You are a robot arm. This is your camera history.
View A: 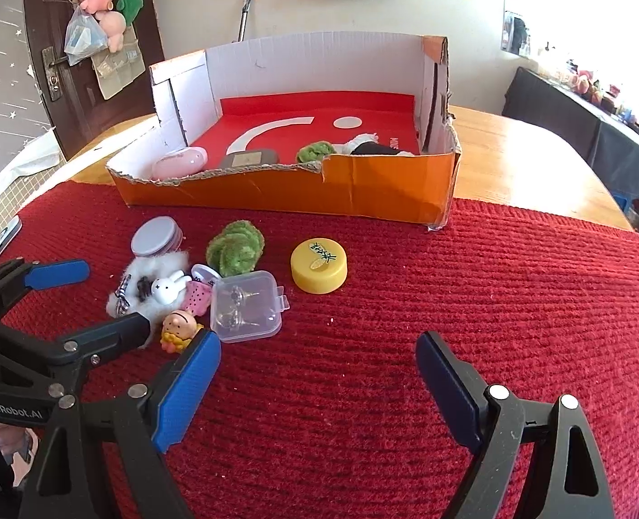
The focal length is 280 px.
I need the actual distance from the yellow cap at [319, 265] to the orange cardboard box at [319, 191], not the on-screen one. about 46 mm
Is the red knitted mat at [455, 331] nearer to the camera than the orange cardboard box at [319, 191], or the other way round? the red knitted mat
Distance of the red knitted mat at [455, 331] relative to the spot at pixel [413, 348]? about 24 mm
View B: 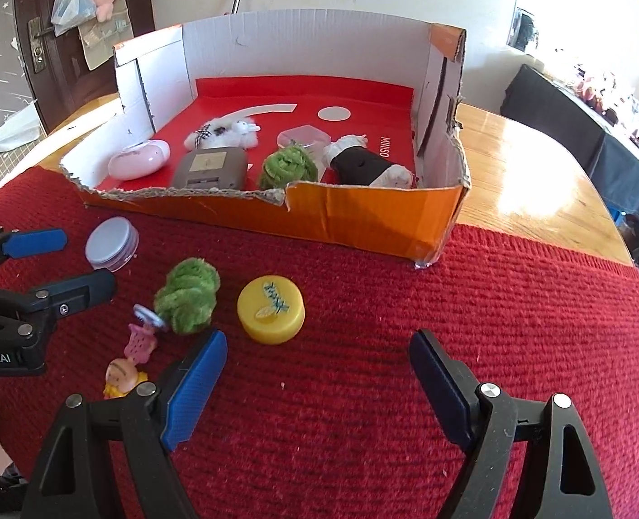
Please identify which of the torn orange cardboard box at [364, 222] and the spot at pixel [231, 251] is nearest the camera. the torn orange cardboard box at [364, 222]
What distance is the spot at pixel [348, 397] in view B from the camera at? about 106 mm
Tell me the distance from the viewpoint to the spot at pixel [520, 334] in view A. about 117 mm
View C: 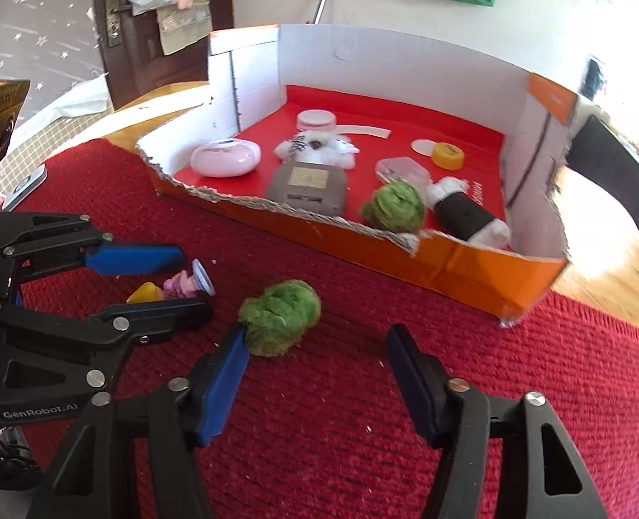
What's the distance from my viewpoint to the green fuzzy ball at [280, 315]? about 105 mm
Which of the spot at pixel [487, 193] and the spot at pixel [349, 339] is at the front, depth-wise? the spot at pixel [349, 339]
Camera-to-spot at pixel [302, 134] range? about 229 mm
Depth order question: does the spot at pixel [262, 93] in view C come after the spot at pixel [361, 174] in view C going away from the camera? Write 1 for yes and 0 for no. 1
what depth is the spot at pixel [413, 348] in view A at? about 120 mm
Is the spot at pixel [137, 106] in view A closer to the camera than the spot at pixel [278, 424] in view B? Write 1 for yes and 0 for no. 0
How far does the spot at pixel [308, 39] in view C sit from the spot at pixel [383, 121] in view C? about 124 mm
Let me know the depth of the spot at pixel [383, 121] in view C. about 268 mm
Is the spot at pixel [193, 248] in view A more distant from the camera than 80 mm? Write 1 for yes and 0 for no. 1
